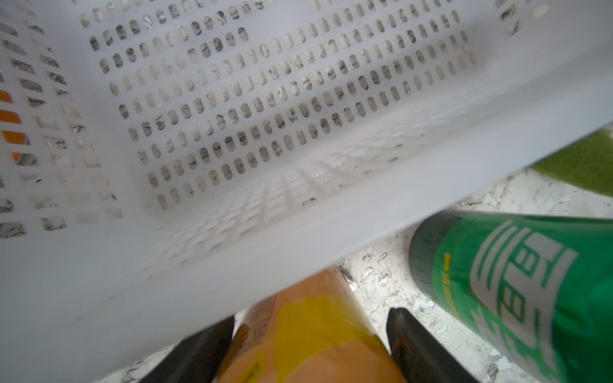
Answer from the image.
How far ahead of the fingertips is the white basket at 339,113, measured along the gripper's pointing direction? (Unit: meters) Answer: 0.103 m more.
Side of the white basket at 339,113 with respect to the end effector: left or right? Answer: Confirmed: right.
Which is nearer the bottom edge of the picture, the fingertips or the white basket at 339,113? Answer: The fingertips are closer to the bottom edge than the white basket at 339,113.
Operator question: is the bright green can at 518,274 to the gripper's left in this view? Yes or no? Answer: No.
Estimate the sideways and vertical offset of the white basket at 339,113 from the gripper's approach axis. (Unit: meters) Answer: Move 0.022 m to the right and 0.067 m up.
